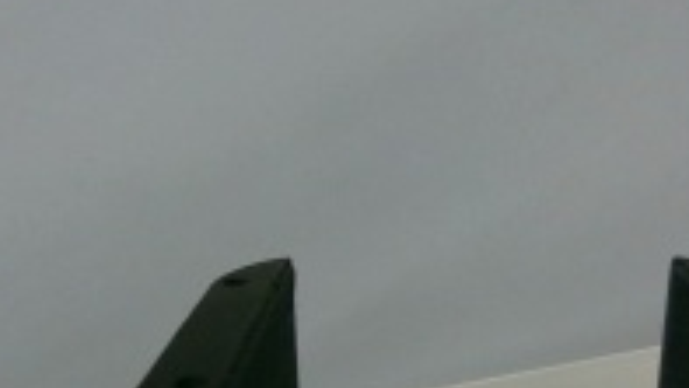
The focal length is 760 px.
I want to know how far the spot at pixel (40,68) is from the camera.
Approximately 25.8cm.

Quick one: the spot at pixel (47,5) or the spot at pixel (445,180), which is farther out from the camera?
The spot at pixel (47,5) is more distant.

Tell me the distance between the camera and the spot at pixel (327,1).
The depth is 25.1cm.

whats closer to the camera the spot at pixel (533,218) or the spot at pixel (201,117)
I'd say the spot at pixel (533,218).

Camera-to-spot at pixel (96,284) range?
Looks like 21.5cm.

